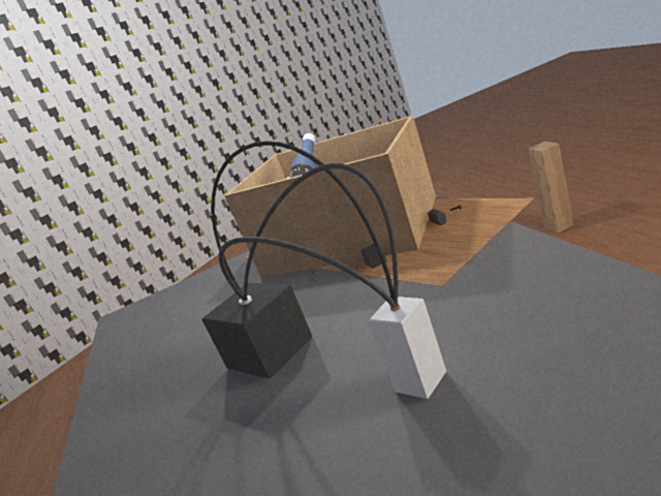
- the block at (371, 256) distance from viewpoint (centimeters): 109.9
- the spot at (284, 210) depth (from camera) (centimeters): 116.9
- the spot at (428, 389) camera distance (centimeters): 69.5
